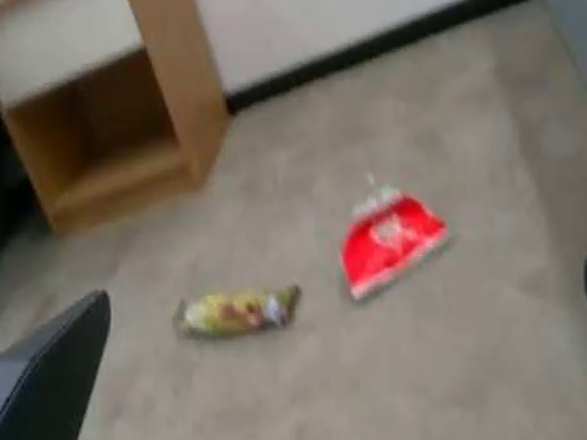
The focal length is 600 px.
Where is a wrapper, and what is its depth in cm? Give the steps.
Location: (239, 310)
Edges: (236, 292), (241, 336)
Apparent size = sqrt((241 - 236)**2 + (336 - 292)**2) = 44 px
Physical size ~ 6.5 cm
Distance from the camera = focal length * physical size / apparent size = 600 * 6.5 / 44 = 88.6 cm
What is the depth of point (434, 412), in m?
0.672
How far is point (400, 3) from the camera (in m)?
1.469
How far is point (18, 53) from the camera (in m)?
1.273
